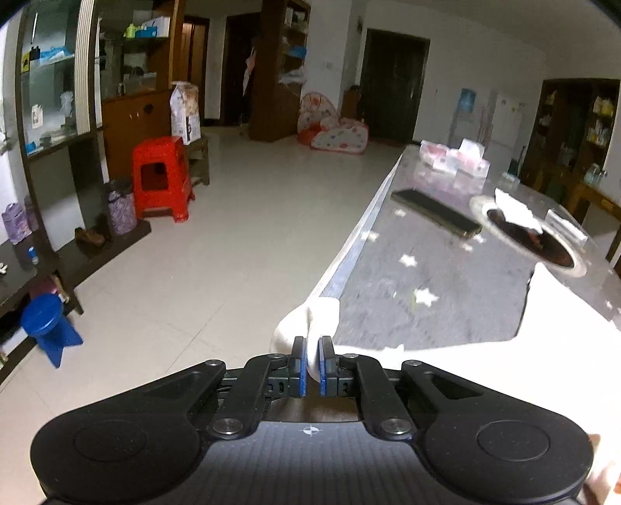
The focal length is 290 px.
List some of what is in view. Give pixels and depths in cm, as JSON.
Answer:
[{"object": "desk", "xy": [446, 280], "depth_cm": 30.9}]

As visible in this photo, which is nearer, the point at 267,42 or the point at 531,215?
the point at 531,215

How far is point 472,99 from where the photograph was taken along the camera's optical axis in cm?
346.0

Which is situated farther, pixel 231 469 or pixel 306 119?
pixel 306 119

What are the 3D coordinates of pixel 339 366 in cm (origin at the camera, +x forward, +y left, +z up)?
(10.7, -1.1, -3.6)

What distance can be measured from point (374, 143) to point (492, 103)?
81.84 inches

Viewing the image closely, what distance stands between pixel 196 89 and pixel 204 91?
3.085 meters

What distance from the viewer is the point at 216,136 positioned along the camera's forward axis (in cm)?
362.1

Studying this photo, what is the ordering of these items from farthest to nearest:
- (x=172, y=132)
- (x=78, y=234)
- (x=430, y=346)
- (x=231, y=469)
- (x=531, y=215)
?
(x=172, y=132) → (x=78, y=234) → (x=531, y=215) → (x=430, y=346) → (x=231, y=469)

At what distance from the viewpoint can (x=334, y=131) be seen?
3147 millimetres

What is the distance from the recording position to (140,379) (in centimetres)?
81.3

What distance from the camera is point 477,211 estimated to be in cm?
51.6

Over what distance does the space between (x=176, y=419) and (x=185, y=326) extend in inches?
42.93

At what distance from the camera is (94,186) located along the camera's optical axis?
3.655 ft

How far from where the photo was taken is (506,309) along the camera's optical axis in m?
0.277

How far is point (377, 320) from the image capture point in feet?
0.814

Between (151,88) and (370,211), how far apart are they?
2002 millimetres

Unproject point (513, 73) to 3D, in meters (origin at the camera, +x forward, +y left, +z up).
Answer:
(2.889, -3.206, 3.182)
